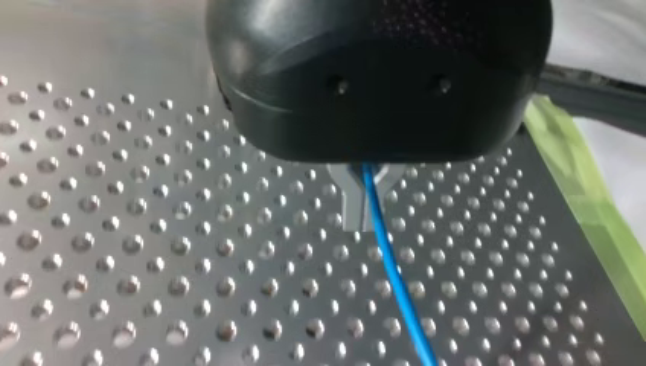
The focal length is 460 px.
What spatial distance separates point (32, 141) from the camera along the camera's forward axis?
0.725 ft

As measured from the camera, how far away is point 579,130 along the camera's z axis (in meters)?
0.385

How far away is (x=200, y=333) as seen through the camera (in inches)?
7.66

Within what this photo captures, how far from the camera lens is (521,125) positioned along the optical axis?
36.9cm

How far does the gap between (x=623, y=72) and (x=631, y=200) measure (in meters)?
0.220

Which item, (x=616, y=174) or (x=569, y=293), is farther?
(x=616, y=174)

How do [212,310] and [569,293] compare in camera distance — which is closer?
[212,310]

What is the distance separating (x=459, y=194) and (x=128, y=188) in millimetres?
196

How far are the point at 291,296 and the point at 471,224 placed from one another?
12.9 centimetres

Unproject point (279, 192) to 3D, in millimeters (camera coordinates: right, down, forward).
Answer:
(-27, -2, 252)

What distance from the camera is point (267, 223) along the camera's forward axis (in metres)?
0.237

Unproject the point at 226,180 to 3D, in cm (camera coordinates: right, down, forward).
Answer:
(-5.4, -0.9, 24.6)

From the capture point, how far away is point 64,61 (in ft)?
0.838

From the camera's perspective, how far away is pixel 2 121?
222 mm

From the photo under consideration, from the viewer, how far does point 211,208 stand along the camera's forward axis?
9.12 inches

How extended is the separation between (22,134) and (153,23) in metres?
0.117

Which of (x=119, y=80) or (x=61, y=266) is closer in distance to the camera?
(x=61, y=266)

